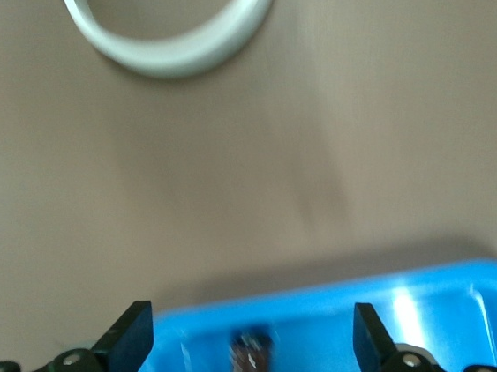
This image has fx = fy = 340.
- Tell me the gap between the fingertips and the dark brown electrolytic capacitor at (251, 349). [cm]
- From the end effector fingertips to the dark brown electrolytic capacitor at (251, 349) it is 7.1cm.
